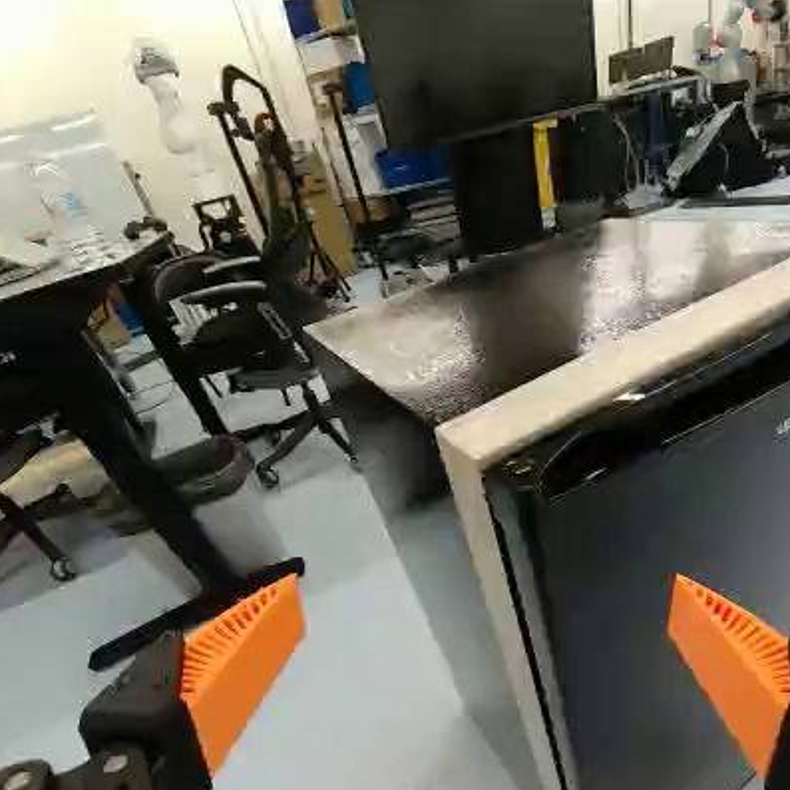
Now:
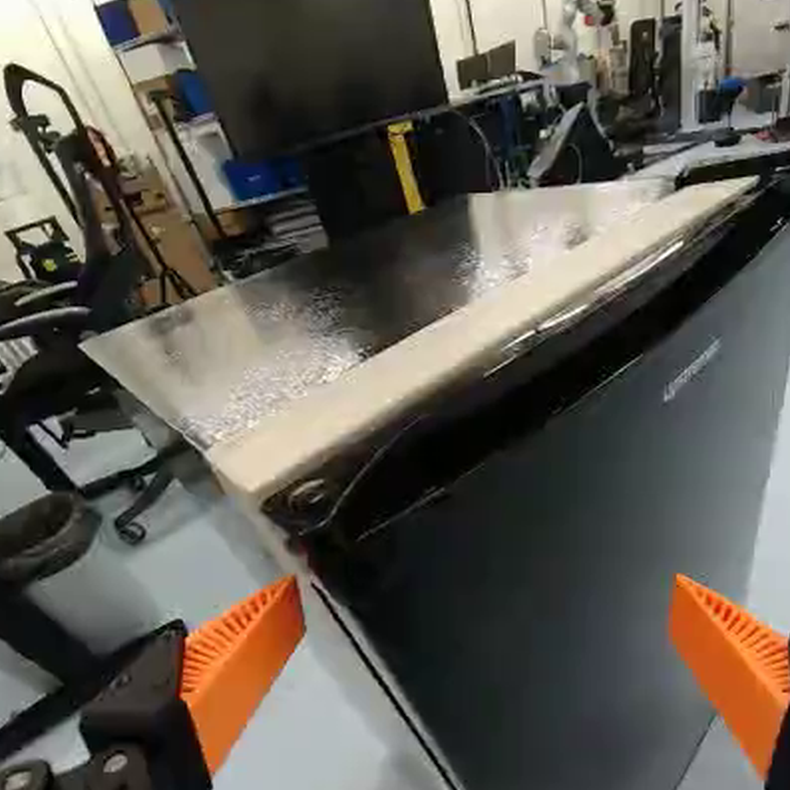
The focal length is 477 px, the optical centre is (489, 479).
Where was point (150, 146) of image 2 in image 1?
[316, 133]
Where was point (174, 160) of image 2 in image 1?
[336, 147]
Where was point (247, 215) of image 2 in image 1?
[391, 202]
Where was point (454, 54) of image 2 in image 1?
[608, 49]
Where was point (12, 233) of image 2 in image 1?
[198, 206]
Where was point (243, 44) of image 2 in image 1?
[412, 43]
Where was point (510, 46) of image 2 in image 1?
[668, 41]
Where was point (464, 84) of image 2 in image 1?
[614, 79]
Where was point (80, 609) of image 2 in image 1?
[227, 535]
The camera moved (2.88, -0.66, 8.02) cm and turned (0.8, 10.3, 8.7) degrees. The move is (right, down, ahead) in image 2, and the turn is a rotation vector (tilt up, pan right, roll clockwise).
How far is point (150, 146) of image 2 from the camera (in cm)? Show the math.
Same point in image 1: (316, 133)
Lens distortion: small
Corrected for the turn = (316, 133) rotated by (-0.8, -10.3, -8.7) degrees = (157, 149)
Shift in x = 157 − 150 = 7 px, too small to triangulate
Depth by eye ≈ 376.2 cm
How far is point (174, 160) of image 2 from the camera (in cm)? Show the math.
Same point in image 1: (336, 147)
Lens distortion: small
Corrected for the turn = (336, 147) rotated by (-0.8, -10.3, -8.7) degrees = (183, 164)
Shift in x = 183 − 174 = 9 px, too small to triangulate
Depth by eye ≈ 381.5 cm
